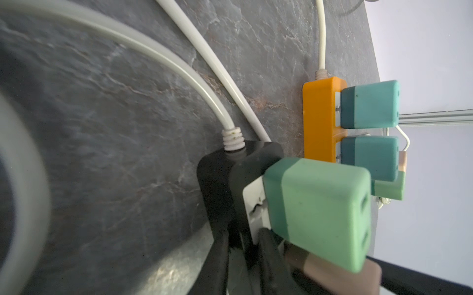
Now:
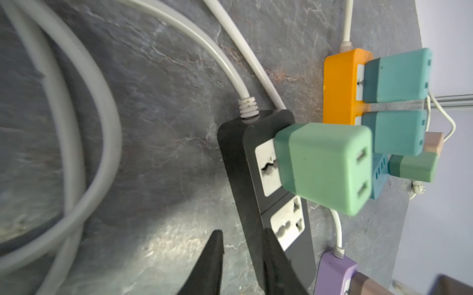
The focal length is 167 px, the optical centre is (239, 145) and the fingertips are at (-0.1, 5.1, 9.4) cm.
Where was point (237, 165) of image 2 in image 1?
[221, 208]
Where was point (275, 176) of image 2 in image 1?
[264, 218]
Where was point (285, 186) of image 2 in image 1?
[275, 229]
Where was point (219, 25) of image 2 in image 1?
[194, 49]
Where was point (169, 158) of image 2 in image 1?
[128, 214]
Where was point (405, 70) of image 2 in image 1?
[380, 99]
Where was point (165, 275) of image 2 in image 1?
out of view
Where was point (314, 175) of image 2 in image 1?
[313, 224]
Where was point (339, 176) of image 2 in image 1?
[345, 230]
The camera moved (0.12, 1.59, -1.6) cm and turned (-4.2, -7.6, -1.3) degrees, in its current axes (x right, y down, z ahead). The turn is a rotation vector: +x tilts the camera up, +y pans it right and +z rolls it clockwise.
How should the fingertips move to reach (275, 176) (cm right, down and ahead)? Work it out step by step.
Same point in image 1: (264, 218)
Lens distortion: small
With the camera's turn undone = (264, 218) rotated by (4.2, 7.6, 1.3) degrees = (285, 206)
Disparity in y = 206 - 176 = 30 px
Pixels from centre = 206 - 145 = 61 px
Depth = (focal length × move down - pixels from centre × move ahead) / disparity = (167 × 1.59 - 61 × (-1.6)) / 30 = (265.53 - (-97.6)) / 30 = 363.13 / 30 = 12.1 cm
Right of the camera = (x - centre x) × depth / focal length = (275 - 239) × 12.1 / 167 = 2.6 cm
Down from the camera = (y - centre y) × depth / focal length = (176 - 145) × 12.1 / 167 = 2.2 cm
Offset = (right, down, depth) - fingertips = (2.6, 2.2, 12.1) - (-0.1, 5.1, 9.4) = (2.7, -2.9, 2.7) cm
Between the fingers? no
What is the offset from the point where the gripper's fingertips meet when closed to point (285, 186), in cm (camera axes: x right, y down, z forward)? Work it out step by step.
Same point in image 1: (275, 229)
Lens distortion: small
With the camera's turn undone = (275, 229) rotated by (4.2, 7.6, 1.3) degrees = (296, 218)
Disparity in y = 218 - 186 = 32 px
Pixels from centre = 218 - 145 = 73 px
Depth = (focal length × move down - pixels from centre × move ahead) / disparity = (167 × 1.59 - 73 × (-1.6)) / 32 = (265.53 - (-116.8)) / 32 = 382.33 / 32 = 11.9 cm
Right of the camera = (x - centre x) × depth / focal length = (285 - 239) × 11.9 / 167 = 3.3 cm
Down from the camera = (y - centre y) × depth / focal length = (186 - 145) × 11.9 / 167 = 2.9 cm
Offset = (right, down, depth) - fingertips = (3.3, 2.9, 11.9) - (-0.1, 5.1, 9.4) = (3.4, -2.2, 2.5) cm
Between the fingers? no
